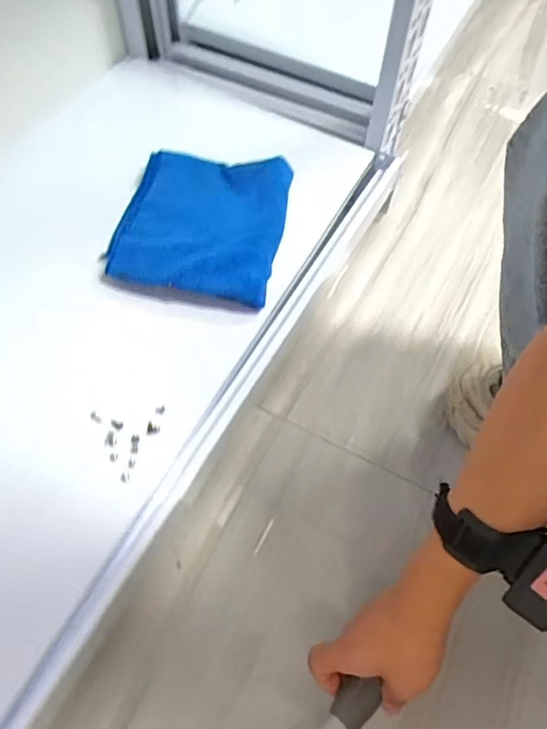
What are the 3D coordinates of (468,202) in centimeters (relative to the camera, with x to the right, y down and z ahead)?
(30.4, -25.2, 83.7)

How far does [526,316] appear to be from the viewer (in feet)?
1.40

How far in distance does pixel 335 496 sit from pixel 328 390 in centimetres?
13.5

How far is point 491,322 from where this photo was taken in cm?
72.1

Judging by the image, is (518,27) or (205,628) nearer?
(205,628)

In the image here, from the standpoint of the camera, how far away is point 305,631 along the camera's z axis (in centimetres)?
54.6

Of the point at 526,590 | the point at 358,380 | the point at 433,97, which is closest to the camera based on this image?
the point at 526,590

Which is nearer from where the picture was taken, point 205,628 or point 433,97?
point 205,628

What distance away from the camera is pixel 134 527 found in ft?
1.55

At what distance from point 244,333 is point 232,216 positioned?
0.429 feet

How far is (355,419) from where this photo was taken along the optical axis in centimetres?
65.1

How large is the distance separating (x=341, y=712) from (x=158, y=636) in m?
0.19

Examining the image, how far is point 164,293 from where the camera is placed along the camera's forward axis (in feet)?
1.83

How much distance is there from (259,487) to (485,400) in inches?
10.56

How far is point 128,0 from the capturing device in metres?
0.79

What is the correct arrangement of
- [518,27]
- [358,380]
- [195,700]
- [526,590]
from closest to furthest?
[526,590]
[195,700]
[358,380]
[518,27]

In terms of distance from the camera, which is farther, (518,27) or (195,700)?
(518,27)

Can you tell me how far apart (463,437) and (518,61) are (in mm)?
852

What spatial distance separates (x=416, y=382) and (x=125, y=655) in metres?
0.44

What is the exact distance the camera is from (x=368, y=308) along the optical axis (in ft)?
2.40

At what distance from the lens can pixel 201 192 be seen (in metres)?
0.61

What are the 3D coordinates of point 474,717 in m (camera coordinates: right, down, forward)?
(0.191, 0.336, 0.510)

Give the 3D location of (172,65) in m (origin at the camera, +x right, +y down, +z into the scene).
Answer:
(-0.154, -0.454, 0.817)
